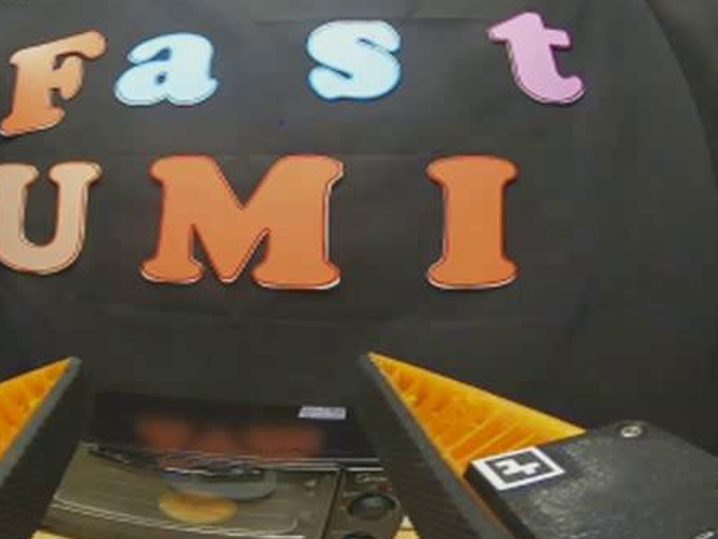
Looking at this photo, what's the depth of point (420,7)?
39.2 inches
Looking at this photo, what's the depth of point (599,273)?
37.9 inches
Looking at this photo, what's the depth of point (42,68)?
37.7 inches
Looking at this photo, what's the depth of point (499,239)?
37.8 inches
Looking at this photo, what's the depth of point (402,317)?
37.3 inches
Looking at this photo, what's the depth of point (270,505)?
14.8 inches
